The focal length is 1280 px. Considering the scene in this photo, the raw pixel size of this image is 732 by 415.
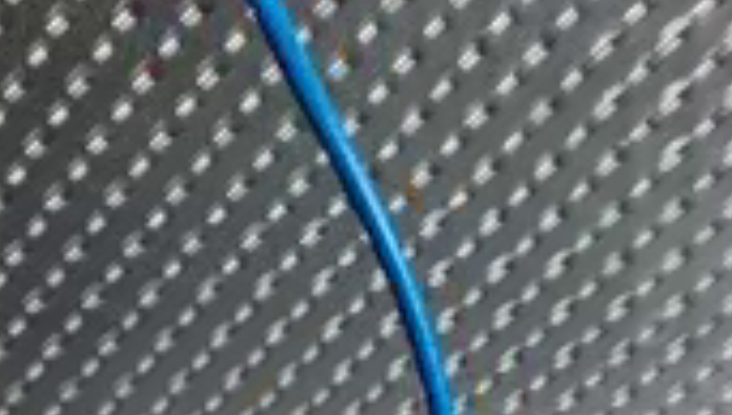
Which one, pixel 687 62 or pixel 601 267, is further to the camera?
pixel 601 267

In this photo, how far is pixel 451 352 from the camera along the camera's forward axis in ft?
1.487

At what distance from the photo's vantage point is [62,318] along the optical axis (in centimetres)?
45.9

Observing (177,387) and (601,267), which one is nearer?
(601,267)

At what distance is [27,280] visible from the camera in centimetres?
45.1

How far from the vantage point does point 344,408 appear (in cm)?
47.1

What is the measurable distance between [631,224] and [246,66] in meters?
0.133

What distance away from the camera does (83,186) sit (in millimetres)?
429

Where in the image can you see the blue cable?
[336,147]

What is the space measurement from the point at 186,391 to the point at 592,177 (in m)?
0.169

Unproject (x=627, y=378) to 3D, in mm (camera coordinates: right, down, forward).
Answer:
(93, 61, 451)

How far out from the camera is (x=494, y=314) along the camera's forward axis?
0.442 meters

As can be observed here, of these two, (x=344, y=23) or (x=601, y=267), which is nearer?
(x=344, y=23)

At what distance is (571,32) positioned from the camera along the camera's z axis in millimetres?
387

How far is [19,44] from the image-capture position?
40.5 centimetres

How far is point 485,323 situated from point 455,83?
9.0 centimetres

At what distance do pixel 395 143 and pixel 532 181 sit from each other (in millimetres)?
46

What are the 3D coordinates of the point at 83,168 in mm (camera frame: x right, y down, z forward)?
(-90, -12, 430)
